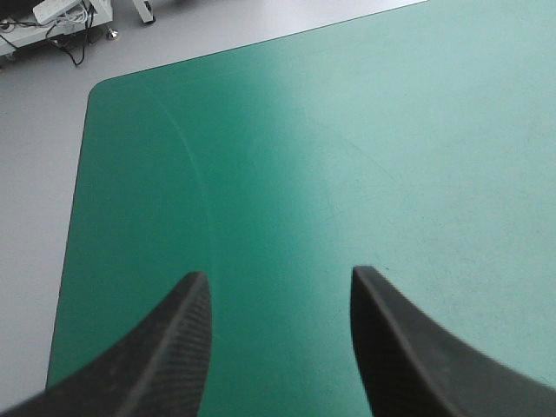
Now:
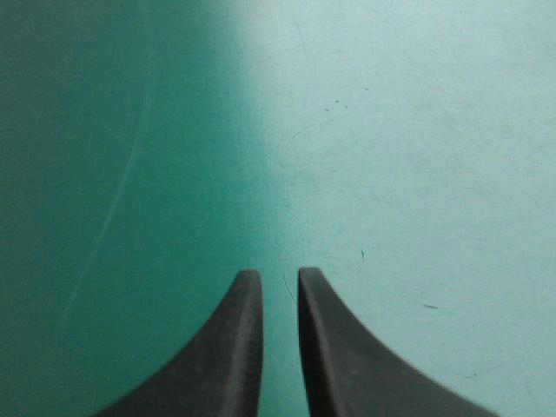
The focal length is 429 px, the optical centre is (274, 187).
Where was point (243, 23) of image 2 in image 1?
[284, 205]
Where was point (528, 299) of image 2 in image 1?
out of view
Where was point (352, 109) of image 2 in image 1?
hidden
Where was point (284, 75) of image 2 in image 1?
[321, 263]
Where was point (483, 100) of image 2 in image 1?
[482, 291]
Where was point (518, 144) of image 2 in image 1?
[509, 339]
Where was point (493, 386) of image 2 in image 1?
out of view
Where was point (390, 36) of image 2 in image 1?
[405, 218]
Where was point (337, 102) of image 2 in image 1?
hidden
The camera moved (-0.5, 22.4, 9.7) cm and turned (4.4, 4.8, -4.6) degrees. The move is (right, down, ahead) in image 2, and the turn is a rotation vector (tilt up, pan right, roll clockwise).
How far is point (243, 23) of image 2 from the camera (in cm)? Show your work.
In image 1: (284, 205)
Lens distortion: small
Without the rotation = (284, 205) rotated by (-4.4, -4.8, 4.6) degrees = (245, 238)
Parallax in y = 238 - 23 = 215 px
Pixels from centre = 238 - 187 = 51 px
Depth = (focal length · move down - pixels from centre · move ahead) / parallax = (429 · 22.4 - 51 · 9.7) / 215 = (9609.6 - 494.7) / 215 = 9114.9 / 215 = 42.4 cm
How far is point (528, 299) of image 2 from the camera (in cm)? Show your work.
In image 1: out of view, so can't triangulate
Depth by eye ≈ 25.3 cm
